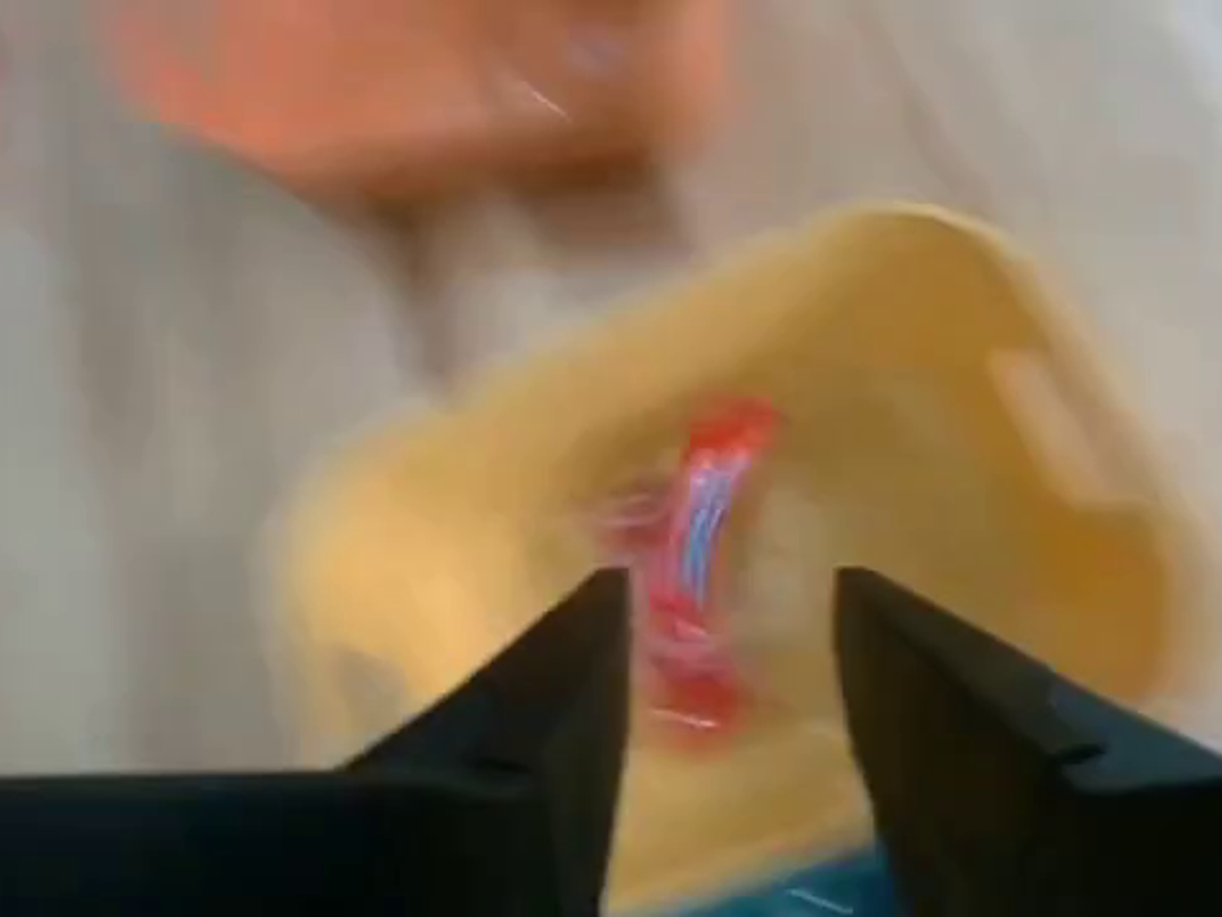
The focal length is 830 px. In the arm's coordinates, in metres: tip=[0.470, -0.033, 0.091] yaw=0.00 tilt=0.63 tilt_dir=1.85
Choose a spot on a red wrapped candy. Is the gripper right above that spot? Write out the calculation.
Red wrapped candy: pixel (698, 551)
Going straight down, the gripper lands at: (780, 629)
Error right in the image ≈ -0.018 m
Error up in the image ≈ 0.017 m
Image right, in the arm's axes = (cos(yaw), sin(yaw)) = (cos(0.00), sin(0.00)) = (1.000, 0.000)
Image up, in the arm's axes = (-sin(yaw), cos(yaw)) = (0.000, 1.000)
Move = error right × image right + error up × image up = -0.018 × (1.000, 0.000) + 0.017 × (0.000, 1.000) = (-0.018, 0.017) m
New position = tip + move = (0.470, -0.033) + (-0.018, 0.017) = (0.452, -0.016) m
Length of the move = √((-0.018)² + 0.017²) = 0.025 m
Lined up (within 0.02 m)? 0.025 ≥ 0.02, so no
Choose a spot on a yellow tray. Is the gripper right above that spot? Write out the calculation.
Yellow tray: pixel (981, 284)
Going straight down, the gripper lands at: (780, 629)
Error right in the image ≈ 0.042 m
Error up in the image ≈ 0.061 m
Image right, in the arm's axes = (cos(yaw), sin(yaw)) = (cos(0.00), sin(0.00)) = (1.000, 0.000)
Image up, in the arm's axes = (-sin(yaw), cos(yaw)) = (0.000, 1.000)
Move = error right × image right + error up × image up = 0.042 × (1.000, 0.000) + 0.061 × (0.000, 1.000) = (0.042, 0.061) m
New position = tip + move = (0.470, -0.033) + (0.042, 0.061) = (0.512, 0.028) m
Length of the move = √(0.042² + 0.061²) = 0.074 m
Lined up (within 0.02 m)? 0.074 ≥ 0.02, so no
